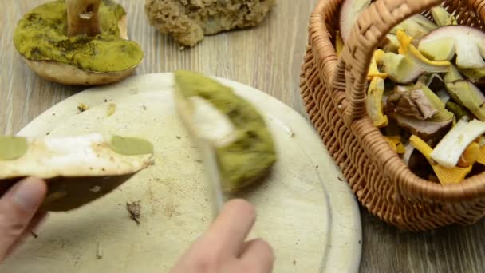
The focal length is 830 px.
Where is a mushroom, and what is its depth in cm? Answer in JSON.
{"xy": [226, 128], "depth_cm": 64.5}
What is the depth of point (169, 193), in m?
0.677
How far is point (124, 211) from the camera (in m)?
0.666
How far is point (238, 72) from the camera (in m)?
0.798
